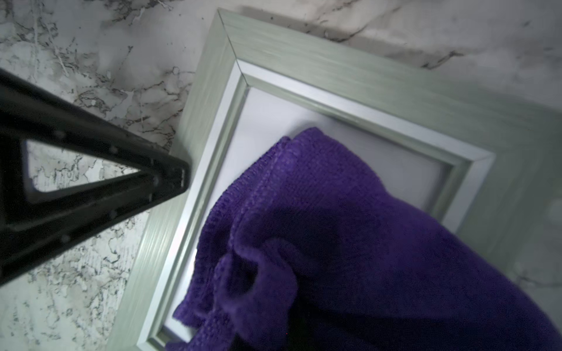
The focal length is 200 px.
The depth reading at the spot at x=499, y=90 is 7.7 cm.
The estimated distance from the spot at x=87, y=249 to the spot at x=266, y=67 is 17.2 cm.
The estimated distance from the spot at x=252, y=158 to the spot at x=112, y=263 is 12.6 cm.
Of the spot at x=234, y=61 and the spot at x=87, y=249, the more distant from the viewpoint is the spot at x=87, y=249.
